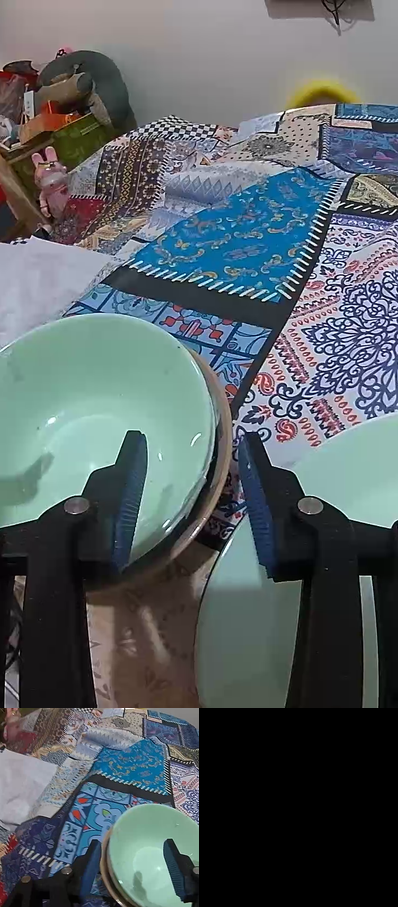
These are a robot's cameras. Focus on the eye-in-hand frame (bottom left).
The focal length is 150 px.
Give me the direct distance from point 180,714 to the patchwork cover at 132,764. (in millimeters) approximately 1371 millimeters
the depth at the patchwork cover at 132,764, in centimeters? approximately 35.2 centimeters
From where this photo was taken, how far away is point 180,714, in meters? approximately 1.121 meters
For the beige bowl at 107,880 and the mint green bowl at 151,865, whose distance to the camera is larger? the mint green bowl
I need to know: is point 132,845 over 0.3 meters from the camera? no
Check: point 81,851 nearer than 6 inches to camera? no
